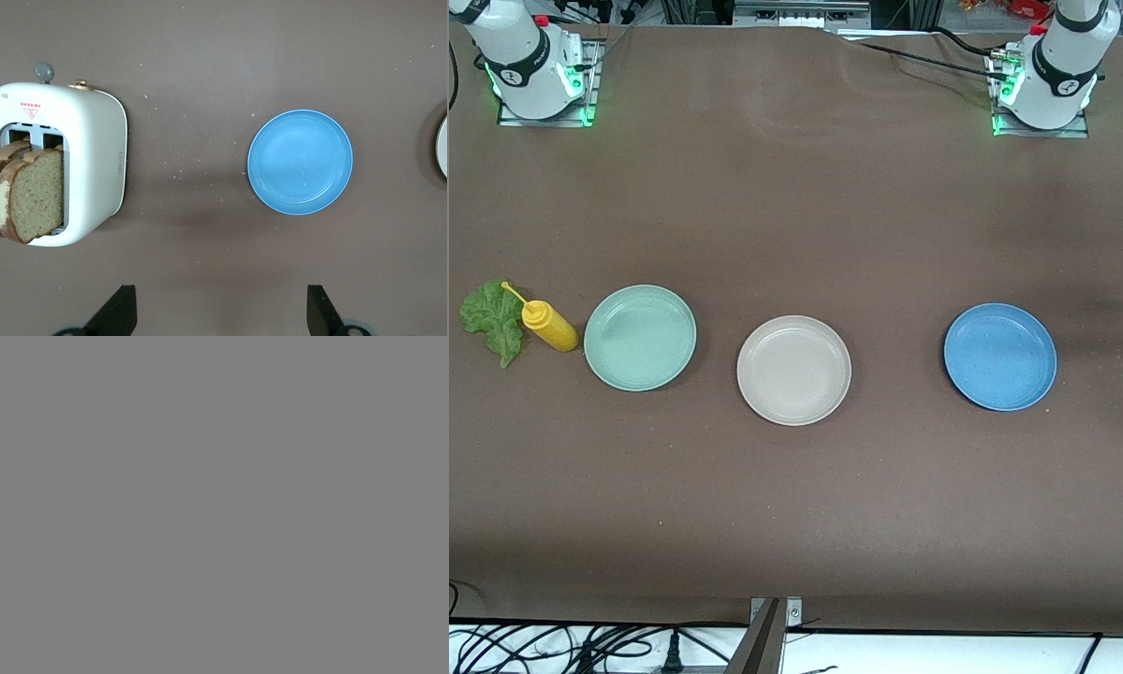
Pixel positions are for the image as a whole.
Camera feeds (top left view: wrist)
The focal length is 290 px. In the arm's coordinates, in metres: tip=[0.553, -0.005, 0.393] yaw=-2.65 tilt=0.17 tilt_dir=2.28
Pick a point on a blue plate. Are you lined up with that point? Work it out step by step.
Blue plate: pixel (300, 172)
Going straight down, the gripper lands at: (228, 160)
Error right in the picture ≈ 0.139 m
Error up in the picture ≈ -0.024 m
Picture right, in the arm's axes = (cos(yaw), sin(yaw)) = (cos(-2.65), sin(-2.65)) = (-0.882, -0.472)
Picture up, in the arm's axes = (-sin(yaw), cos(yaw)) = (0.472, -0.882)
Move = error right · picture right + error up · picture up = 0.139 · (-0.882, -0.472) + (-0.024) · (0.472, -0.882) = (-0.134, -0.044) m
Target = tip + move = (0.553, -0.005) + (-0.134, -0.044) = (0.419, -0.049) m
Distance to move = √((-0.134)² + (-0.044)²) = 0.141 m
Lined up (within 0.02 m)? 0.141 ≥ 0.02, so no
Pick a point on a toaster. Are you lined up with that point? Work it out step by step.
Toaster: pixel (89, 171)
Going straight down, the gripper lands at: (228, 160)
Error right in the picture ≈ -0.188 m
Error up in the picture ≈ 0.019 m (measured parallel to the ground, though from here the point appears below the landing spot)
Picture right, in the arm's axes = (cos(yaw), sin(yaw)) = (cos(-2.65), sin(-2.65)) = (-0.882, -0.472)
Picture up, in the arm's axes = (-sin(yaw), cos(yaw)) = (0.472, -0.882)
Move = error right · picture right + error up · picture up = -0.188 · (-0.882, -0.472) + 0.019 · (0.472, -0.882) = (0.175, 0.072) m
Target = tip + move = (0.553, -0.005) + (0.175, 0.072) = (0.728, 0.067) m
Distance to move = √(0.175² + 0.072²) = 0.189 m
Lined up (within 0.02 m)? 0.189 ≥ 0.02, so no
